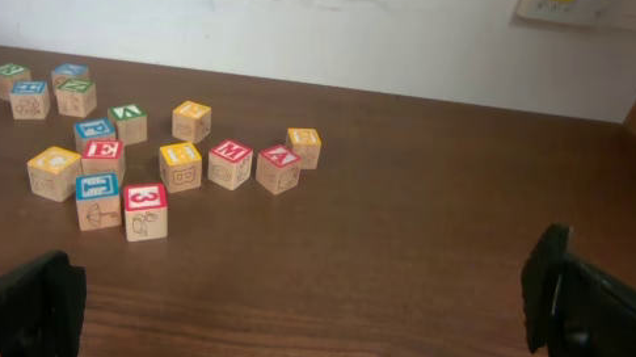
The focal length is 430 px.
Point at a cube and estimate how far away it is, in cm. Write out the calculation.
Location: (147, 209)
Endpoints: (144, 185), (148, 239)
Size in the image = √((148 - 144)² + (239 - 185)²) = 54 px
Actual size ≈ 4.1 cm
Distance = focal length × actual size / size in the image = 430 × 4.1 / 54 = 32.6 cm
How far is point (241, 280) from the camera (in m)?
0.308
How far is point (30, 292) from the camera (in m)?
0.080
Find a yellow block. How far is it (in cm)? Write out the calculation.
Location: (178, 154)
Endpoints: (163, 157), (196, 150)
Size in the image = √((196 - 163)² + (157 - 150)²) = 34 px
Actual size ≈ 3.0 cm
Distance = focal length × actual size / size in the image = 430 × 3.0 / 34 = 37.9 cm
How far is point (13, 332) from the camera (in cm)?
7.5
